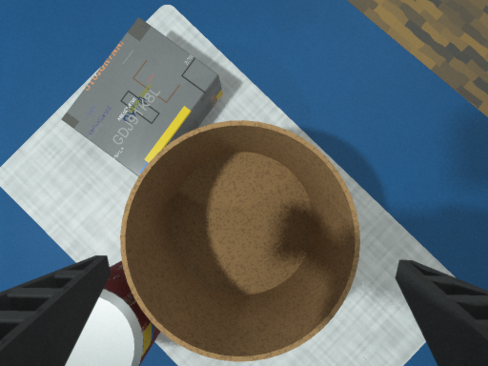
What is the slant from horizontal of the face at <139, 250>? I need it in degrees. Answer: about 89°
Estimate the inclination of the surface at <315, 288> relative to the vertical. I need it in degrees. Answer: about 1°
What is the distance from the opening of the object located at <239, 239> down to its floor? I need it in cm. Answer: about 10.9 centimeters
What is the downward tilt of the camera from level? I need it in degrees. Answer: about 88°
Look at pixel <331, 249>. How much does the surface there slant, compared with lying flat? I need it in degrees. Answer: about 89°
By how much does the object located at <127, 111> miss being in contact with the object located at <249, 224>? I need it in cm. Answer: about 1.7 centimeters
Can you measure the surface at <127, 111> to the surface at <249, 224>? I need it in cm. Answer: about 15.3 centimeters
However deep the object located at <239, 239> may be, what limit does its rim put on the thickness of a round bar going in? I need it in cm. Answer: about 14.7 centimeters
